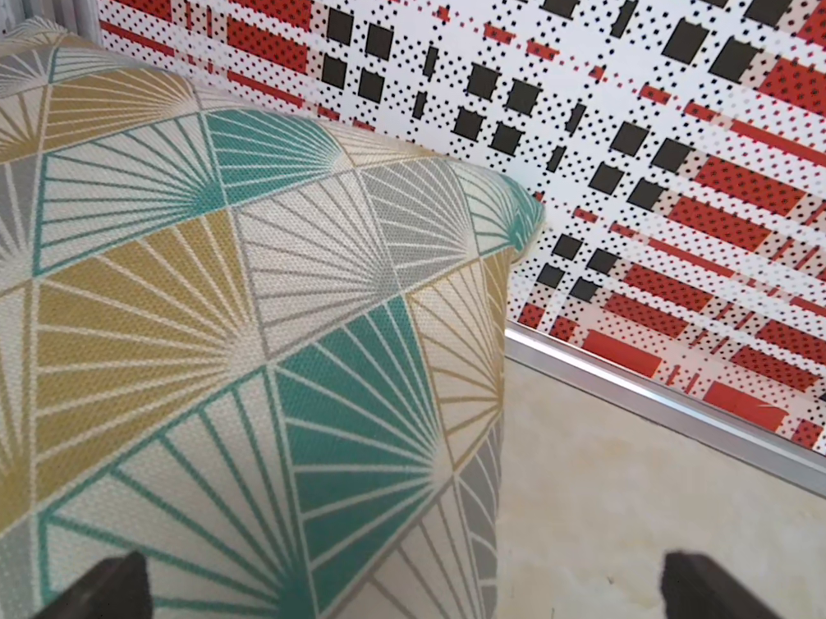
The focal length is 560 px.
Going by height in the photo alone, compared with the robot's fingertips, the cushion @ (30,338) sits higher.
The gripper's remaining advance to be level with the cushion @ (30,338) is 0.084 meters.
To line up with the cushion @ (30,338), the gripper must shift left.
